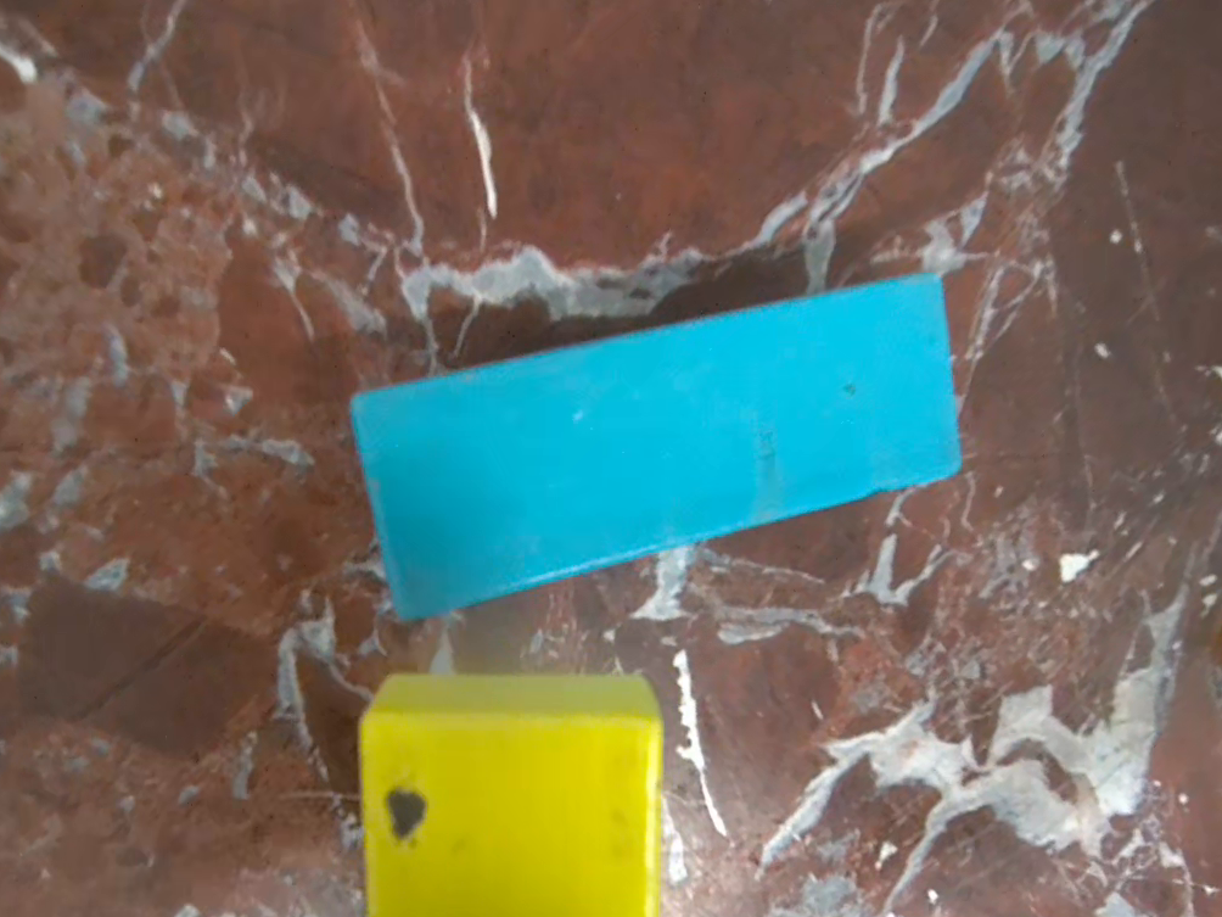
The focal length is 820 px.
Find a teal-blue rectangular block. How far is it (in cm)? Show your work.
Position in the image: (659, 443)
Edge pixels: (372, 510), (953, 379)
Size in pixels = sqrt((953 - 372)**2 + (510 - 379)**2) = 596 px
Physical size ~ 9.0 cm
Depth = focal length * physical size / size in pixels = 820 * 9.0 / 596 = 12.4 cm
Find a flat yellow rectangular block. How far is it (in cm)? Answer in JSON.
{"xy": [508, 840], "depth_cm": 7.8}
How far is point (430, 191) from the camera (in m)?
0.12
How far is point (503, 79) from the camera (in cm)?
12.0
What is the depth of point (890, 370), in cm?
12.3
